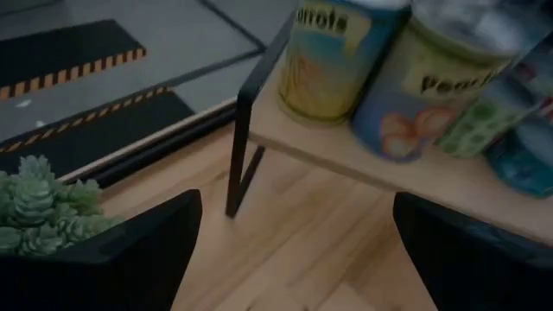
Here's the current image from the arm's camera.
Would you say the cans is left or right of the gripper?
right
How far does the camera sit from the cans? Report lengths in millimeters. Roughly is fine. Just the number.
170
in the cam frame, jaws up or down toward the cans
up
